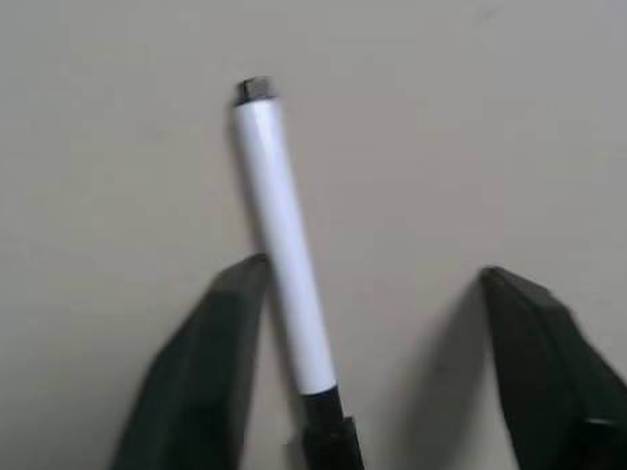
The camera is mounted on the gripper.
Q: Work out how far the white-bodied marker pen seen at column 283, row 230 is from the camera's viewpoint. Use meters. Leave out the unit.
A: 0.129
Q: what is distance of the point at column 295, row 323 to the camera
Use meters. Leave out the unit.
A: 0.130
Q: Distance of the point at column 480, row 225 from the lens? Use meters. Leave out the unit.
A: 0.134
Q: Report the depth value at the point at column 528, row 142. Use meters. Leave out the unit.
A: 0.132
Q: what is distance of the point at column 549, row 467 to the camera
Use meters. Leave out the unit.
A: 0.087
Q: the depth at the point at column 317, row 350? Use meters. Leave out the unit.
A: 0.131
Q: distance camera the point at column 393, row 169
Use meters. Leave out the unit.
A: 0.135
Q: Please determine how far apart the point at column 317, row 350 and the white-bodied marker pen seen at column 283, row 230 are. Use meters. Leave out the unit.
A: 0.031
